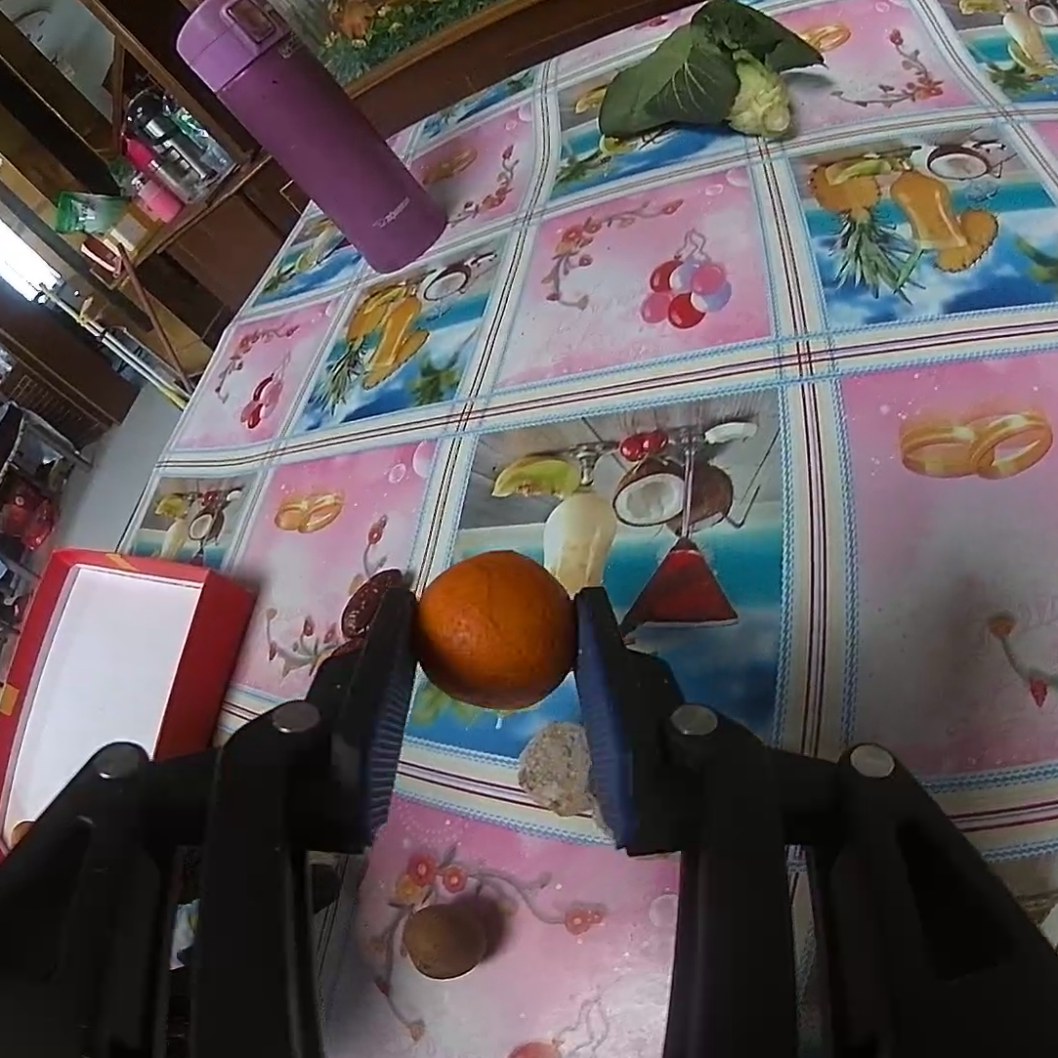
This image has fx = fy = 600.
### If someone said the orange at [494, 620] is to the right of the purple bottle at [239, 47] in this photo, would they be right?
Yes

### Which vertical edge of the frame is not the closest one to the purple bottle at [239, 47], left or right?
Right

### If the purple bottle at [239, 47] were perfectly sharp in this shot, would any blur on the orange at [494, 620] come from it being in front of the focus or behind the focus?
In front of the focus

